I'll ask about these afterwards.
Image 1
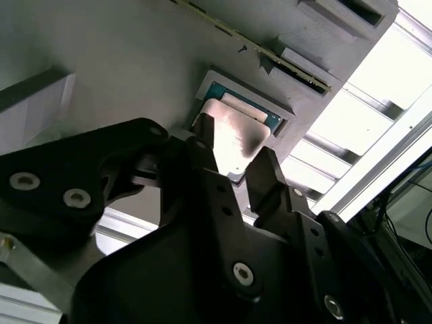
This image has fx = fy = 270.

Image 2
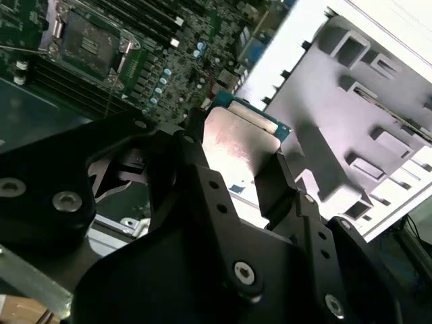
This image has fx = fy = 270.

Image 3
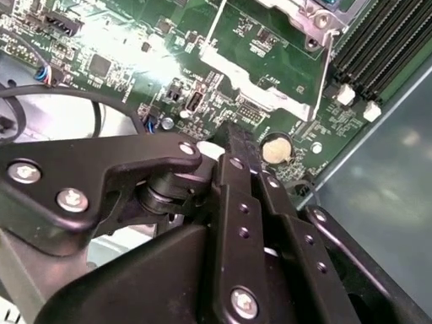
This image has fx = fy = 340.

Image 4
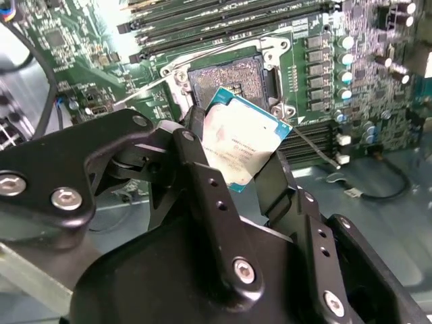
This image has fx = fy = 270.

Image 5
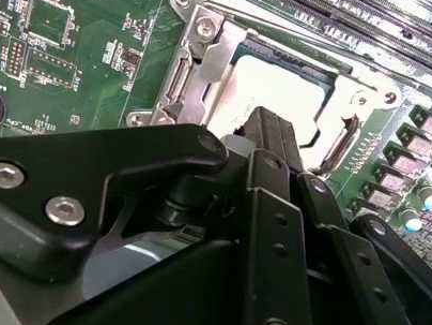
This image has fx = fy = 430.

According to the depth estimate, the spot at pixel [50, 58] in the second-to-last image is 212 millimetres from the camera.
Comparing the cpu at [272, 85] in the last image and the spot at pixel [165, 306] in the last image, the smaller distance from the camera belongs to the spot at pixel [165, 306] in the last image.
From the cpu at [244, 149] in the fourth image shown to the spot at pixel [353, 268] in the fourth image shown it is 79 millimetres.
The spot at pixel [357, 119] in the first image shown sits 175 millimetres from the camera.
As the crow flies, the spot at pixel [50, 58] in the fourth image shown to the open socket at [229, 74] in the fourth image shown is 145 millimetres.
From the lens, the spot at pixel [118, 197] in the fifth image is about 100 millimetres away.
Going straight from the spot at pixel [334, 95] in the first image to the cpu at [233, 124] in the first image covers 64 millimetres.
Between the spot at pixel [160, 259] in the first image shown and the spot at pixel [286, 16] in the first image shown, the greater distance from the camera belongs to the spot at pixel [286, 16] in the first image shown.
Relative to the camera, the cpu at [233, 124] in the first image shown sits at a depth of 154 millimetres.
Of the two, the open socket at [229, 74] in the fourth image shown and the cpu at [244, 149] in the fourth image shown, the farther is the open socket.
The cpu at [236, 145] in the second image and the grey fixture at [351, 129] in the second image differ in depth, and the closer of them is the cpu.
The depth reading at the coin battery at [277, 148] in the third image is 224 millimetres.
